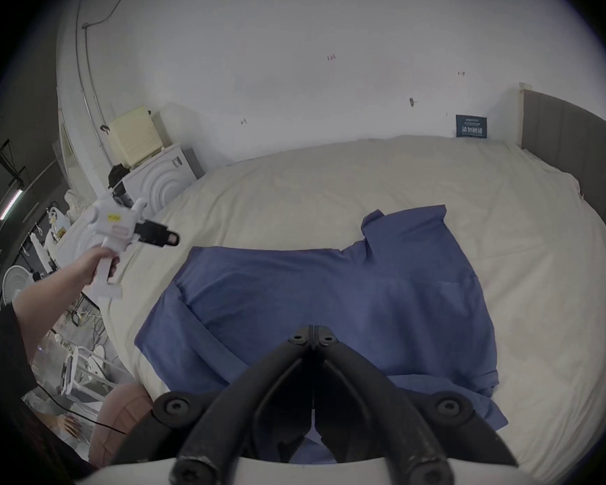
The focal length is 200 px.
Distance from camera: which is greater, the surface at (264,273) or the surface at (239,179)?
surface at (239,179)
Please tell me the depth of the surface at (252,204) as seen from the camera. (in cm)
59.8
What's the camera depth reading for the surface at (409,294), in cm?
23.6
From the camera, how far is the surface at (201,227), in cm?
60.1
